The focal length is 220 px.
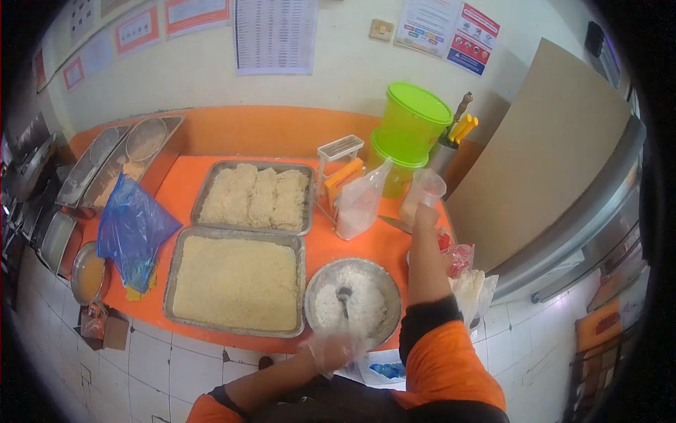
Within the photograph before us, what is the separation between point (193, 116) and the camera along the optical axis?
2.548ft

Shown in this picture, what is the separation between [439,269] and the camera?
36.9 cm

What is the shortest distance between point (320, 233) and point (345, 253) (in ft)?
0.33

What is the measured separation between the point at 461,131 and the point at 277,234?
26.61 inches

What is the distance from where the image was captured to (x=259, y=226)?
601 millimetres

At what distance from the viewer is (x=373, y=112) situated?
0.81 metres

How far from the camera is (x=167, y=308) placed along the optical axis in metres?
0.41

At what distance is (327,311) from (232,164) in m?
0.58

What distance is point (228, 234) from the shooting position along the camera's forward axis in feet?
1.86

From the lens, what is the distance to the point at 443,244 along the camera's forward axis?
539 mm

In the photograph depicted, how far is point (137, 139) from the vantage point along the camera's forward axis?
0.67m

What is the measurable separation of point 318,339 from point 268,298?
196 mm

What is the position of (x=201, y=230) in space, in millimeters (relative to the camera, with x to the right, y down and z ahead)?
(-357, 57, 555)

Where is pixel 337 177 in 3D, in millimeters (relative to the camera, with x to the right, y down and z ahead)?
(34, -84, 540)

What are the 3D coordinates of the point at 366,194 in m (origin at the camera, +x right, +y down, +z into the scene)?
(0.102, -0.038, 0.511)

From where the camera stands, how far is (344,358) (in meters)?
0.31

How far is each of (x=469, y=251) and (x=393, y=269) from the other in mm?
238
